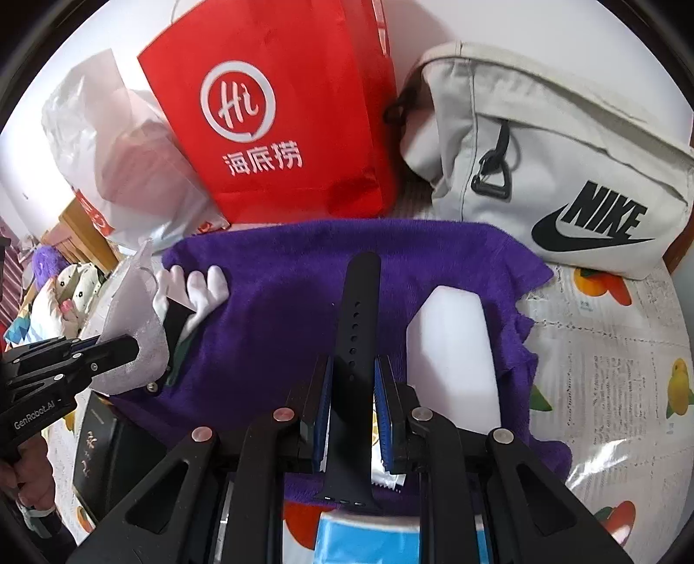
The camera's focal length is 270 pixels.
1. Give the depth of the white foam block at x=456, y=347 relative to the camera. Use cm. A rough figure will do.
12
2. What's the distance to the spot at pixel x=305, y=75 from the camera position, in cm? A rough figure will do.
15
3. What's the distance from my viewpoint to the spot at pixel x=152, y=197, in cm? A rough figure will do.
25
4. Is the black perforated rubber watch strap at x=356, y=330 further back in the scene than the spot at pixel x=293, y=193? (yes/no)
no
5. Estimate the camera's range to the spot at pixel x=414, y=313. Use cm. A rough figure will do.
20
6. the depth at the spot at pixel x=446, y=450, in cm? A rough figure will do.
6
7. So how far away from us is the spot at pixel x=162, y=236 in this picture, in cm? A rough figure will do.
29
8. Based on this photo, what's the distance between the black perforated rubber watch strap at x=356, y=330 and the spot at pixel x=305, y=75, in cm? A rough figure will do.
18
